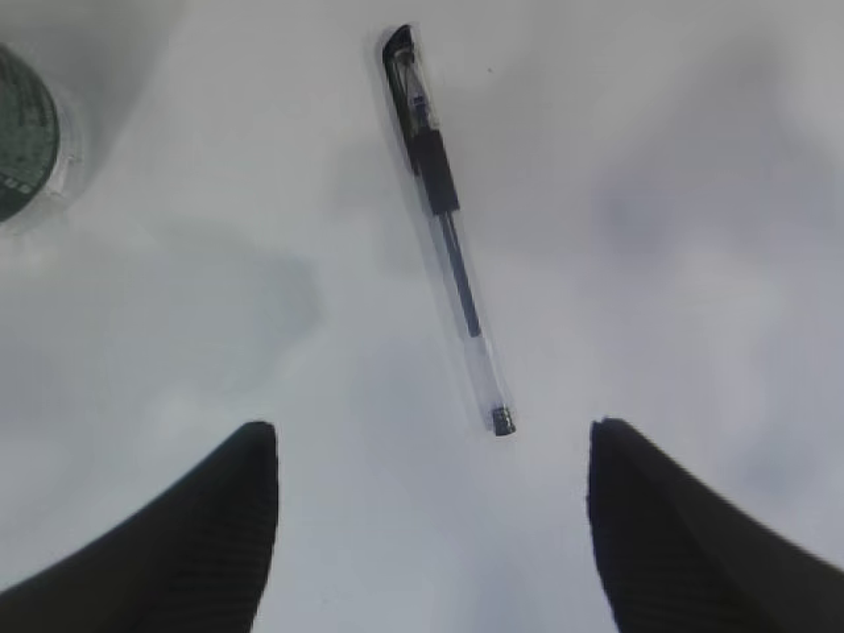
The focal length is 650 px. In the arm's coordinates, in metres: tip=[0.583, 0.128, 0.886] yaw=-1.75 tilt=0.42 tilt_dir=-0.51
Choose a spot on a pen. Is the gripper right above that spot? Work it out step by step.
Pen: pixel (402, 65)
Where the gripper would land: (386, 389)
Error right in the image: about 0.004 m
Error up in the image: about 0.117 m
Image right, in the arm's axes = (cos(yaw), sin(yaw)) = (cos(-1.75), sin(-1.75)) = (-0.178, -0.984)
Image up, in the arm's axes = (-sin(yaw), cos(yaw)) = (0.984, -0.178)
Move = error right * image right + error up * image up = 0.004 * (-0.178, -0.984) + 0.117 * (0.984, -0.178) = (0.114, -0.025) m
Goal = tip + move = (0.583, 0.128) + (0.114, -0.025) = (0.697, 0.103) m
Distance to move = sqrt(0.114^2 + (-0.025)^2) = 0.117 m
Lined up (within 0.02 m)? 0.117 >= 0.02, so no
